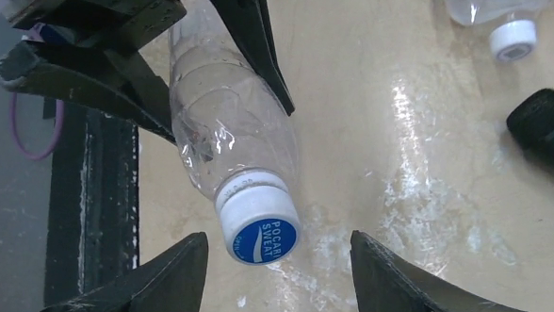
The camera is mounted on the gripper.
Question: If a point cloud filter discards everything beyond a cutoff distance, which of the black microphone or the labelled bottle at (232, 128) could survive while the other is cut? Answer in JSON.
Answer: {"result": "the labelled bottle"}

Question: Which direction of camera yaw, left or right, would take the black microphone farther from the middle of the image? Answer in JSON.
Answer: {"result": "left"}

Question: Should a centred tool travel towards or away from the right side of the frame to grab the black microphone? Answer in JSON.
Answer: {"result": "towards"}

Question: Would pushing the white cap at (513, 40) toward the gripper mean moving it leftward in the camera's view? Answer in JSON.
Answer: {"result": "yes"}

Question: If this image loads line by line from the top down, which of the white cap at (513, 40) or the black microphone appears on screen first? Answer in JSON.
Answer: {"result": "the white cap"}

Question: If the aim is to nudge the labelled bottle at (232, 128) so it ends up nearer the white cap at (513, 40), should the gripper contact the labelled bottle at (232, 128) on its left or right side from the camera's perspective? Answer in JSON.
Answer: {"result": "left"}

